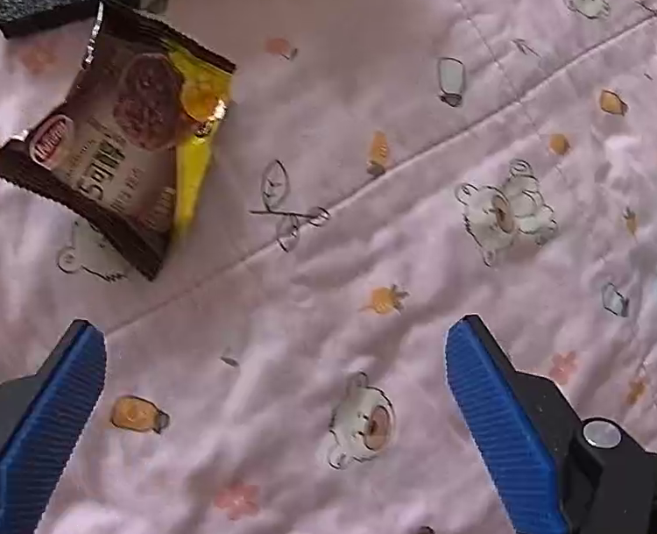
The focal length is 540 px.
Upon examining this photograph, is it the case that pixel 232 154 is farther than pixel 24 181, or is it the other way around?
pixel 232 154

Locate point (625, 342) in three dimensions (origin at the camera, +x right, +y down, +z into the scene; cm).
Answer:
(17.4, 4.9, 28.2)

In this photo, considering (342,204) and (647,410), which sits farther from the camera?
(647,410)

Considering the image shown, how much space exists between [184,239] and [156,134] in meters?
0.044

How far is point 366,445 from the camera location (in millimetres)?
233

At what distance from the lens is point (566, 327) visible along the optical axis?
10.56 inches

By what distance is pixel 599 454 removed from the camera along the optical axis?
7.5 cm

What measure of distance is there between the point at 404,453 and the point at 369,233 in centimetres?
10.3

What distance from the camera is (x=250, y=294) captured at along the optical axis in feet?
0.730

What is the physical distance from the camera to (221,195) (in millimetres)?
220

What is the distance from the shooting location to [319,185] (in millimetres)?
235

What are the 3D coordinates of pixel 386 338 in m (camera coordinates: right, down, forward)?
(0.026, 0.032, 0.239)

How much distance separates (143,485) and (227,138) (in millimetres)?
152

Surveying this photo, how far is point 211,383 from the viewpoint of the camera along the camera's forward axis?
216mm

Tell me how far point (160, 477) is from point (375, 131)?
181mm

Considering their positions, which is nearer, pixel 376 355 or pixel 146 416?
pixel 146 416

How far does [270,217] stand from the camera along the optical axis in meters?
0.227

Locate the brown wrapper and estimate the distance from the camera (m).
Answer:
(121, 141), 0.193 m
